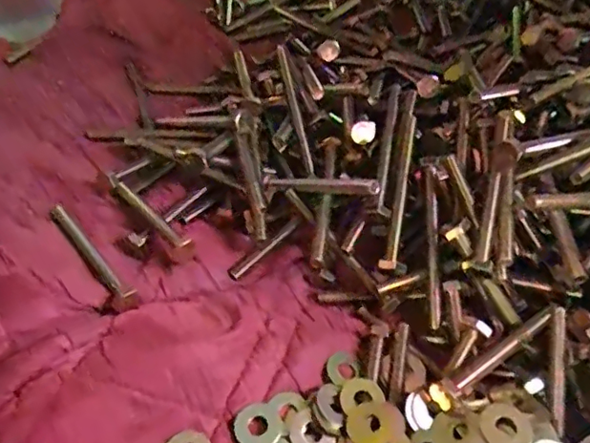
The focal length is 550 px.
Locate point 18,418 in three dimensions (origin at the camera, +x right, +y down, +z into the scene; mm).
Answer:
(-143, 102, 286)

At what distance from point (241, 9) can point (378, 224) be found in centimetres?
32.2

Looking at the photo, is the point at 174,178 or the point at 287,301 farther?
the point at 174,178

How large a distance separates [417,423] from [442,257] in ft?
0.328

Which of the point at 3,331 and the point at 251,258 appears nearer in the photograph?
the point at 3,331

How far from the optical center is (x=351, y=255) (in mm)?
343

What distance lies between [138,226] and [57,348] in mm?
96

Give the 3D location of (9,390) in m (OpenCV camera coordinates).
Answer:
(-0.150, 0.088, 0.290)

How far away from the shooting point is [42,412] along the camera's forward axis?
0.943 feet

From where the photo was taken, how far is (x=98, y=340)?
30.8 cm

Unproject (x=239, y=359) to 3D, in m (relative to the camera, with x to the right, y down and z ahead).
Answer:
(-0.031, 0.076, 0.304)

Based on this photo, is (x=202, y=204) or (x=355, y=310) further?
(x=202, y=204)

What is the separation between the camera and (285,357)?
31.3 centimetres

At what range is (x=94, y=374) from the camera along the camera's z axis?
0.973ft

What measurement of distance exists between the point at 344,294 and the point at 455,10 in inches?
13.96

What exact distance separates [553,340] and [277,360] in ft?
0.489

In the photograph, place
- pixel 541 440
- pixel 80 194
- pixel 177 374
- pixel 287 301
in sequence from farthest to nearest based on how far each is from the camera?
pixel 80 194 → pixel 287 301 → pixel 177 374 → pixel 541 440

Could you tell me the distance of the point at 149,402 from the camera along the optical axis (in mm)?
289

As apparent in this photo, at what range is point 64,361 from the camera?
0.297 m

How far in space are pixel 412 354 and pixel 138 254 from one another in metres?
0.179

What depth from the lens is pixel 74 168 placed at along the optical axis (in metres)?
0.400

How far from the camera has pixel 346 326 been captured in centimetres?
33.5

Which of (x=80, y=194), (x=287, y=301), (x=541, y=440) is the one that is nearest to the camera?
(x=541, y=440)
